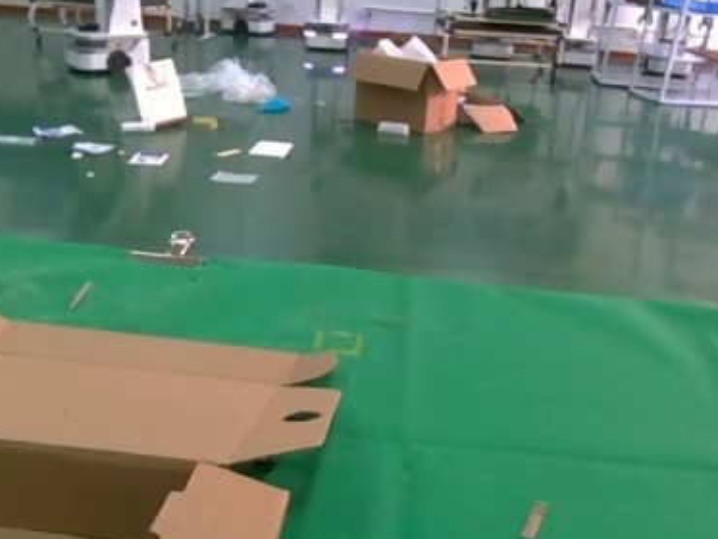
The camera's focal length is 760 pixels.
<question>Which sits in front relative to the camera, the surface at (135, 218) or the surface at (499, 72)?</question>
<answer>surface at (135, 218)</answer>
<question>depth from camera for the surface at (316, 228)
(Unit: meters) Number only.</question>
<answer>2.88</answer>
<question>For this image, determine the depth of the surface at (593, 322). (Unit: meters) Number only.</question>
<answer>0.67</answer>
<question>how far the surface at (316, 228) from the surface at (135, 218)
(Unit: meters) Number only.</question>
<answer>0.68</answer>
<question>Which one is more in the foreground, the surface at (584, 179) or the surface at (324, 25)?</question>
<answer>surface at (584, 179)</answer>
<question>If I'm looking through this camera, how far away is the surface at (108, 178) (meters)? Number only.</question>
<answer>3.20</answer>
